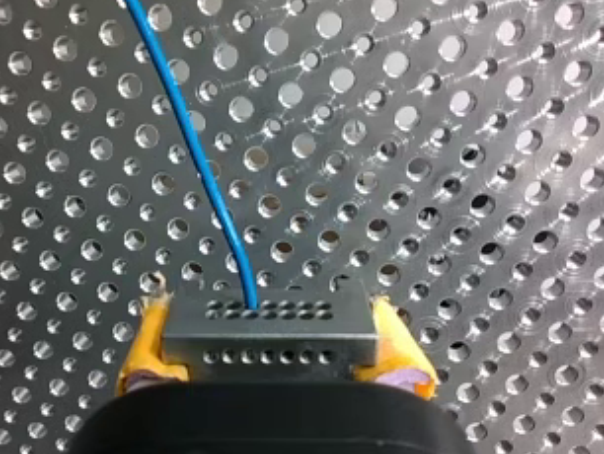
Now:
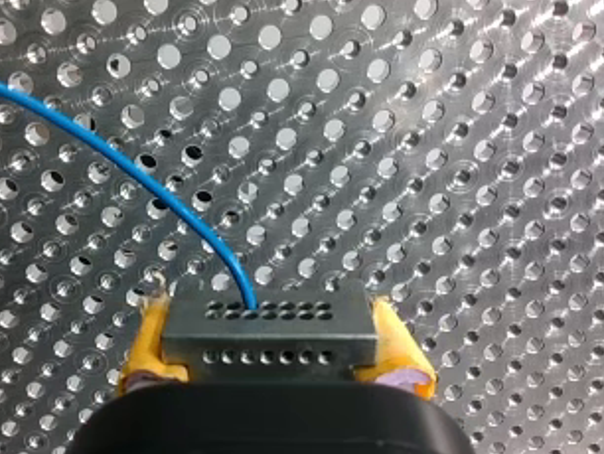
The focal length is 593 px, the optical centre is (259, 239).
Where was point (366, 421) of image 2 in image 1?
on the gripper
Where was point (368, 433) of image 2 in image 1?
on the gripper
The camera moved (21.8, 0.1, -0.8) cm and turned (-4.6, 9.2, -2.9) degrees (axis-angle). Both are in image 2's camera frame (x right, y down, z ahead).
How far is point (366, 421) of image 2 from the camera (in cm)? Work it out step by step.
Same point in image 1: it moves with the camera, so can't triangulate
Depth by eye ≈ 7.9 cm
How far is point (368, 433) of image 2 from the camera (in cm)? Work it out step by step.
Same point in image 1: it moves with the camera, so can't triangulate
Depth by eye ≈ 7.7 cm
